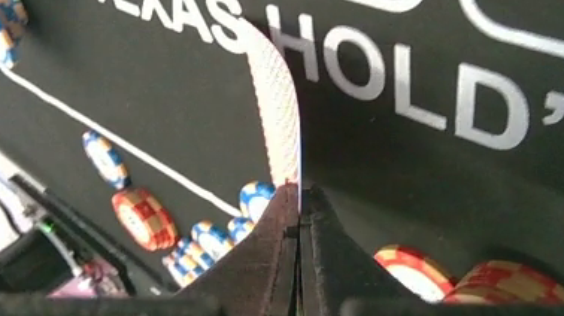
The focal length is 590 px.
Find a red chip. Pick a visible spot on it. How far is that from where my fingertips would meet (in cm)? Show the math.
Where the fingertips would meet: pixel (300, 200), depth ≈ 14.9 cm
Red chip: pixel (142, 213), depth ≈ 33.0 cm
Ahead = object depth − fingertip depth = 33.0 − 14.9 = 18.1 cm
Right of the fingertips ≈ -9.1 cm
Down from the fingertips ≈ 3.2 cm
Total distance = √(ahead² + right² + down²) = √(18.1² + (-9.1)² + 3.2²) = 20.5 cm
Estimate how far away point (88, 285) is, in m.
0.560
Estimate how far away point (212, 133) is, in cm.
24.4
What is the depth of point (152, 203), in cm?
33.5
